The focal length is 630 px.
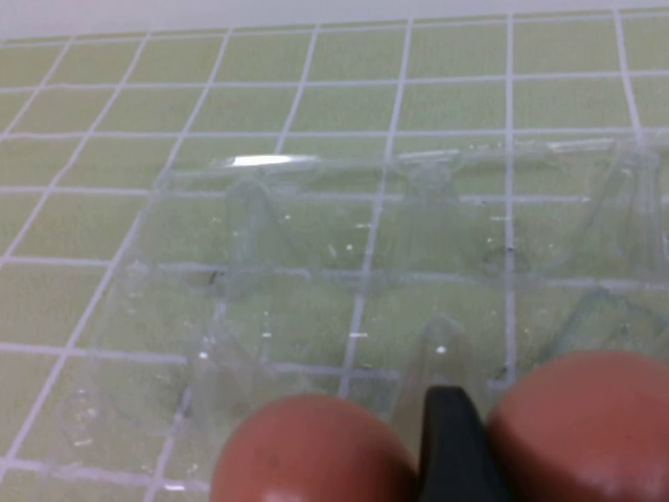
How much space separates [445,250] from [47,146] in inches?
7.54

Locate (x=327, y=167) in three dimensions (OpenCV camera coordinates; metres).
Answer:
(-0.002, -0.040, 0.258)

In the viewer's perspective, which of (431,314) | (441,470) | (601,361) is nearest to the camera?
(441,470)

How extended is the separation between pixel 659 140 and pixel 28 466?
24.6 centimetres

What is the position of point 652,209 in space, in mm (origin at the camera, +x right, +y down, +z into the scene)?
(111, -19, 221)

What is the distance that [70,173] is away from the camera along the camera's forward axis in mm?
278

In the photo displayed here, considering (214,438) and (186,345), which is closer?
(214,438)

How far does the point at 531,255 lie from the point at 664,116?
9.7cm

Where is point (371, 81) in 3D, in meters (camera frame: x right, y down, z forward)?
(0.018, -0.086, 0.298)

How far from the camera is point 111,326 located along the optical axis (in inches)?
8.46

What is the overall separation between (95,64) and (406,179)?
193 millimetres

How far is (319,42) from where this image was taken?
32.7 centimetres

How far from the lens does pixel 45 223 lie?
0.258 m

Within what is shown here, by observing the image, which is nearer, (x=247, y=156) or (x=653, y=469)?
(x=653, y=469)

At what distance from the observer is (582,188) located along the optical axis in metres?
0.234

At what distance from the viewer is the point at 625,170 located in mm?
238

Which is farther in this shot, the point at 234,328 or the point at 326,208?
the point at 326,208

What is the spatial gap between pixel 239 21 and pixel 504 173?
7.19 inches

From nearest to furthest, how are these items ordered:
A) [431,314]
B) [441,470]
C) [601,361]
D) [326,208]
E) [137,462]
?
1. [441,470]
2. [601,361]
3. [137,462]
4. [431,314]
5. [326,208]

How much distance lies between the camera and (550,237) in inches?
8.59

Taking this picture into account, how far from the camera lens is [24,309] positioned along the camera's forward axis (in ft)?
0.745

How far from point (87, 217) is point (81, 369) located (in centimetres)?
7.6

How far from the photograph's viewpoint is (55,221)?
10.15 inches
